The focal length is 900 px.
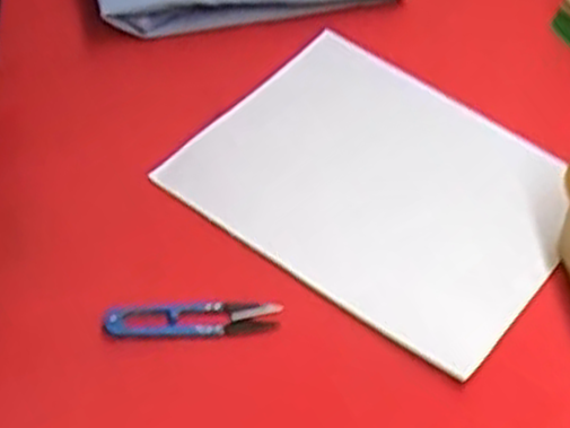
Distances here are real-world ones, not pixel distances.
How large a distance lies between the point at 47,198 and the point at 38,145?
45 millimetres

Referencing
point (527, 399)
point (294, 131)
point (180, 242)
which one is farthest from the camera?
point (294, 131)

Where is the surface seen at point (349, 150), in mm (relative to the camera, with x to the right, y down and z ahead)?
(46, -45, 635)

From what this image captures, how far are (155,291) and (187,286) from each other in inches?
0.79

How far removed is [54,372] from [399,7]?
1.367 ft

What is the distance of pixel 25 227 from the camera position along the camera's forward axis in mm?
593

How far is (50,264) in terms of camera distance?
569 mm

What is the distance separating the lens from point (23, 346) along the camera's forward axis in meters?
0.53

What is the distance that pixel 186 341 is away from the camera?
54.4cm

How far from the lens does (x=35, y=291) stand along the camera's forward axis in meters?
0.55

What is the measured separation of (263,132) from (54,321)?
20.3cm

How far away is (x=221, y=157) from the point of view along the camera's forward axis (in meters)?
0.64

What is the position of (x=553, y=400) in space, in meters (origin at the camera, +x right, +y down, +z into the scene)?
(0.160, 0.111, 0.526)

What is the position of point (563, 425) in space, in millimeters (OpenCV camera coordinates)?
(164, 124, 519)

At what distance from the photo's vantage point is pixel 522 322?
1.826 feet

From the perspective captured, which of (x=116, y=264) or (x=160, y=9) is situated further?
(x=160, y=9)

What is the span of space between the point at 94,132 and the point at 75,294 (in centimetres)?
14.7

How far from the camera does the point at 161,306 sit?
54.6cm

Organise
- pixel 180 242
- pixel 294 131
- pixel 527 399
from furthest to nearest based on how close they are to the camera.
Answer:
pixel 294 131 → pixel 180 242 → pixel 527 399

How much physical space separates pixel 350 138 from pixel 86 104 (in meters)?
0.20

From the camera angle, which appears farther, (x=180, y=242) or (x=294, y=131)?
(x=294, y=131)

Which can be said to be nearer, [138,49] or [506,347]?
[506,347]

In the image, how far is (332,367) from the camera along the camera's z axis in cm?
53.7
